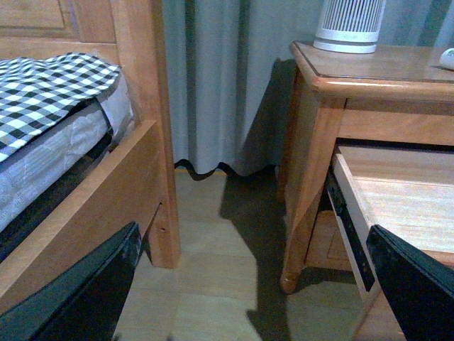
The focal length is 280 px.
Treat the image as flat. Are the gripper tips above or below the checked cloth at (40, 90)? Below
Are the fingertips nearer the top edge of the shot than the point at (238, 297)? Yes
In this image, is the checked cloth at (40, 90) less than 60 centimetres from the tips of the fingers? Yes
